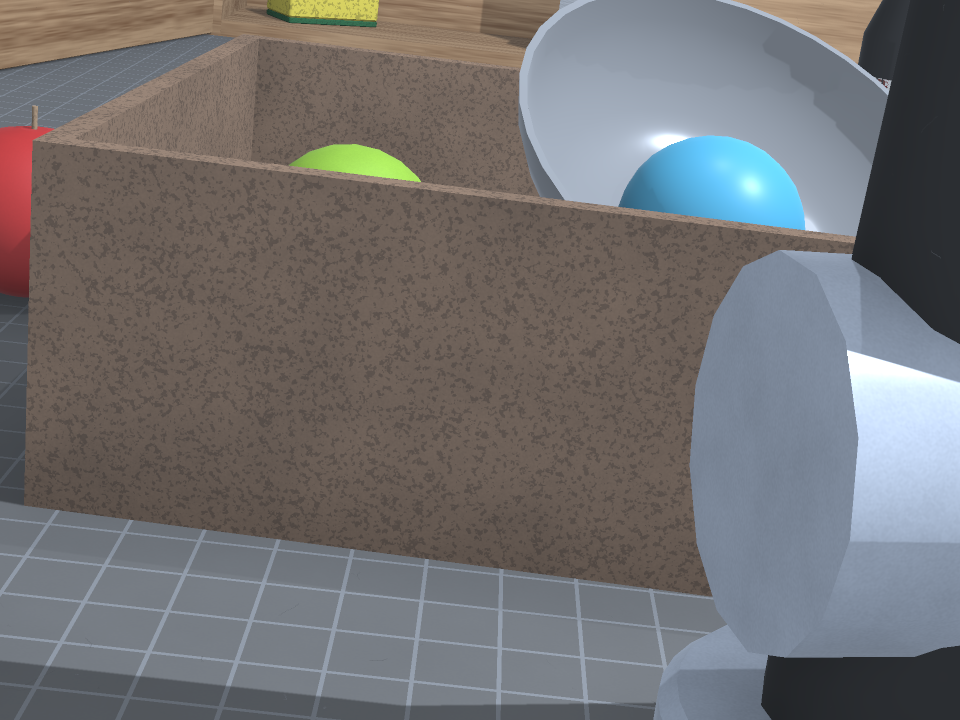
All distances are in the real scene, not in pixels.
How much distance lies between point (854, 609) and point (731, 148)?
0.259 metres

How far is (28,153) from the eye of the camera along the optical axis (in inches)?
26.77

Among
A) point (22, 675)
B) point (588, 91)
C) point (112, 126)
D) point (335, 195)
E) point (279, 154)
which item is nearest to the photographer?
point (22, 675)

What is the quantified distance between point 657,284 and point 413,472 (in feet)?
0.320

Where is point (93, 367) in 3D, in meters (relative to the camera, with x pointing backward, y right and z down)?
(-0.491, -0.121, 0.002)

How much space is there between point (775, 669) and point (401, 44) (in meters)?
1.344

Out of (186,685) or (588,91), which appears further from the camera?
(588,91)

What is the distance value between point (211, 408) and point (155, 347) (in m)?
0.026

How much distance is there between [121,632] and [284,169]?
0.144 m

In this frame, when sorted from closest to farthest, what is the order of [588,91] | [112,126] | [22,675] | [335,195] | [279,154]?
1. [22,675]
2. [335,195]
3. [112,126]
4. [588,91]
5. [279,154]

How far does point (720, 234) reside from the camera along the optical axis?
1.523ft

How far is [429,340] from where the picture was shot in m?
0.480

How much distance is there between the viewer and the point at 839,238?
466 mm

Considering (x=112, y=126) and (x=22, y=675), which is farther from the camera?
(x=112, y=126)

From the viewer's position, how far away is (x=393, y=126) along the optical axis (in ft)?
2.472

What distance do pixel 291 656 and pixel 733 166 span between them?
8.77 inches

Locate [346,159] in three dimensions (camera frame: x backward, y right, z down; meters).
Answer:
(-0.683, -0.058, -0.088)

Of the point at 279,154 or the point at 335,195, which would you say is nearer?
the point at 335,195

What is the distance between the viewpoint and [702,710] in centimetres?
36.3

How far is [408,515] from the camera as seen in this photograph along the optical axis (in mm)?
499

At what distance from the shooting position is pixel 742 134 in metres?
0.640

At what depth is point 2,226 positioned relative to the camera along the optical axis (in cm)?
67.3

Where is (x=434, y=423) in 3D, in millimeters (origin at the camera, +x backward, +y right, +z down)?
(-489, -14, 20)
